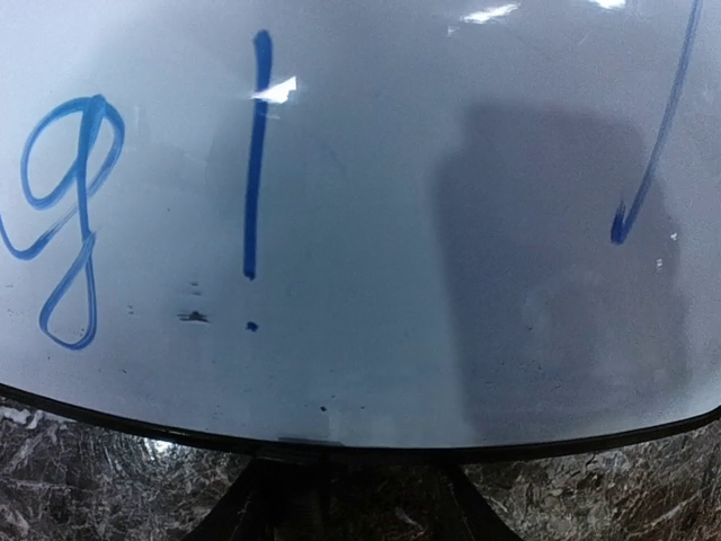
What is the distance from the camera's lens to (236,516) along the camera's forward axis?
0.06 meters

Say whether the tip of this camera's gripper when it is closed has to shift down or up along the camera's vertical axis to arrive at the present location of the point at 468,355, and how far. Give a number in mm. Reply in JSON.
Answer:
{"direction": "up", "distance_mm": 31}

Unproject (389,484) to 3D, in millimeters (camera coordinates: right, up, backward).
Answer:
(11, -62, -101)

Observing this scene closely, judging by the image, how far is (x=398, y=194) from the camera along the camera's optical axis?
0.312ft

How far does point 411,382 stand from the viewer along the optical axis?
3.71 inches

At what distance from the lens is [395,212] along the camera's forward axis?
96mm

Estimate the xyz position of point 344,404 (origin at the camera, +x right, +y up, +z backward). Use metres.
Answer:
(-0.002, -0.033, -0.094)

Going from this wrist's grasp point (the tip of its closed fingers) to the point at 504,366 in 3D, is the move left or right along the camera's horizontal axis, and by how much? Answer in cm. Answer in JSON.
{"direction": "right", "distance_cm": 4.0}

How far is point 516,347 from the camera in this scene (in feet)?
0.31

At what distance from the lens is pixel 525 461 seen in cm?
10.2

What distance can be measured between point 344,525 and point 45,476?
0.11 metres

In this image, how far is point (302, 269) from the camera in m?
0.10

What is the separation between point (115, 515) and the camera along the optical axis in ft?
0.32

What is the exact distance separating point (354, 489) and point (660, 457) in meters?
0.11

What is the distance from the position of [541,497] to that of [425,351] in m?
0.07

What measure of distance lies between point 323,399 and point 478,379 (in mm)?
40

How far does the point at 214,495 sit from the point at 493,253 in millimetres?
108

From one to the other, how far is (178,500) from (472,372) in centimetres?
9.8

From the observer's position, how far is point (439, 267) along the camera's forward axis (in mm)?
96

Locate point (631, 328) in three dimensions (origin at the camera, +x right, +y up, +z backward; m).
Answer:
(0.083, -0.017, -0.092)

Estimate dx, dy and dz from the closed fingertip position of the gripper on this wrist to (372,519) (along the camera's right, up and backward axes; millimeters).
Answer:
(6, -22, -6)

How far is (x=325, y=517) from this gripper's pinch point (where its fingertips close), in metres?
0.02
